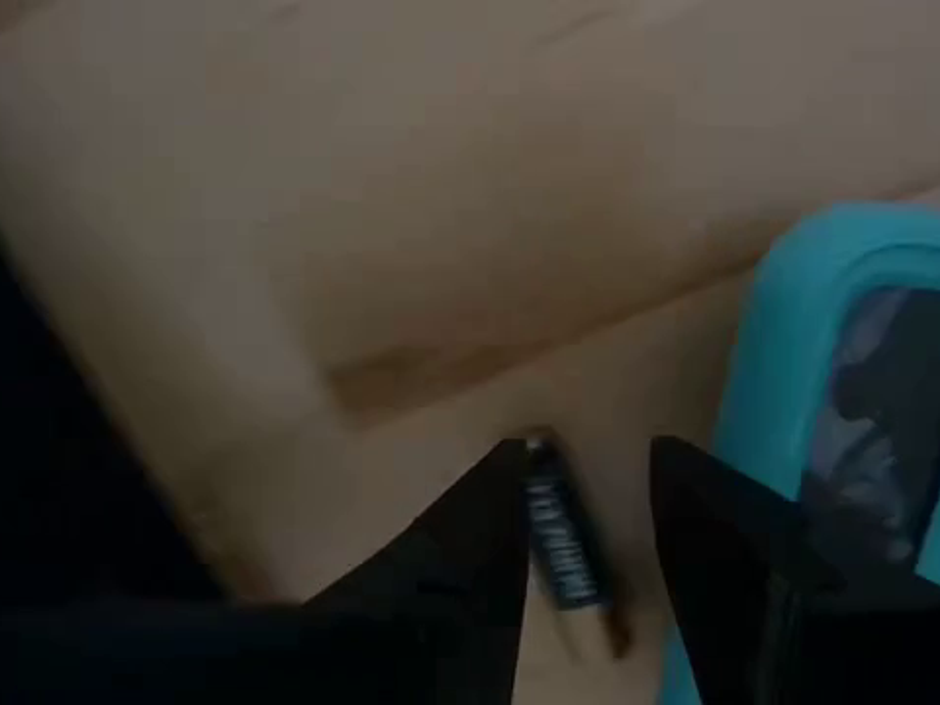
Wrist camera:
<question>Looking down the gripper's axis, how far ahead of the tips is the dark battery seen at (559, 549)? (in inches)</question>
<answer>0.5 in</answer>
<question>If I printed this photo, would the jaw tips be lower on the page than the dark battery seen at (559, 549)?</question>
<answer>no</answer>
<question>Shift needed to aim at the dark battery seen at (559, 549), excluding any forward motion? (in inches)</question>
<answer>left: 0.1 in, then down: 1.0 in</answer>
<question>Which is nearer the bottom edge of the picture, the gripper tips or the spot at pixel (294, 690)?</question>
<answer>the spot at pixel (294, 690)</answer>
